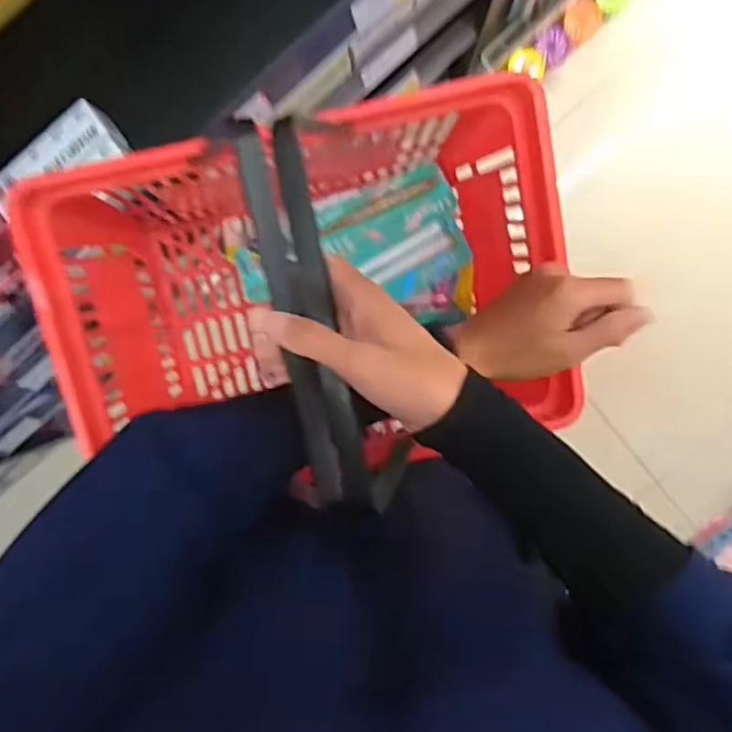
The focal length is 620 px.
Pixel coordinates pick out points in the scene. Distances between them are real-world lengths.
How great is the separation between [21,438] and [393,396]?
1061mm

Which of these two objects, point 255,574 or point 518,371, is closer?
point 255,574

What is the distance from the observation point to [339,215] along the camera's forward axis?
0.65 m

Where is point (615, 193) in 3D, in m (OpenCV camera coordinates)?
(0.695, -0.483, 1.817)

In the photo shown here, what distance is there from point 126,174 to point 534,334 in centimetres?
34.4

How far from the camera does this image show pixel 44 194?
478 mm

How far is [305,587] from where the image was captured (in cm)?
37.1

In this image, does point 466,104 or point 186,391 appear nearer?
point 466,104

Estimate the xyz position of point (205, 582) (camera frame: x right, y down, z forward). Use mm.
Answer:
(-94, 125, 353)

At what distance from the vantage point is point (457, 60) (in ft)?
3.56

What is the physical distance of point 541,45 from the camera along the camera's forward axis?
45.40 inches

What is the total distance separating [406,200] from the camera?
652mm

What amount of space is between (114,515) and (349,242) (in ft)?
1.25

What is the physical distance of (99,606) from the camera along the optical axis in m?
0.31

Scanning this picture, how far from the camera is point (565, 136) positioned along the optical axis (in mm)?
1570

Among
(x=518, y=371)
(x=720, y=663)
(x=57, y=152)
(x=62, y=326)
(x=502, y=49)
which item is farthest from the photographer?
(x=502, y=49)

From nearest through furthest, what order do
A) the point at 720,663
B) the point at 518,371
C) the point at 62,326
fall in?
the point at 720,663 < the point at 518,371 < the point at 62,326

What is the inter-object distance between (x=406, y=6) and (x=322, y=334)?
65.6 centimetres

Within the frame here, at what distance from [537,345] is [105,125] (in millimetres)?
512

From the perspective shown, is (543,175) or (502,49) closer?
(543,175)

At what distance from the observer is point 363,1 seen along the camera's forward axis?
67.7 cm

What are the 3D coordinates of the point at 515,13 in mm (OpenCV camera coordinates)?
(248, -589, 1085)

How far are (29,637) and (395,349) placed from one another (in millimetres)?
232
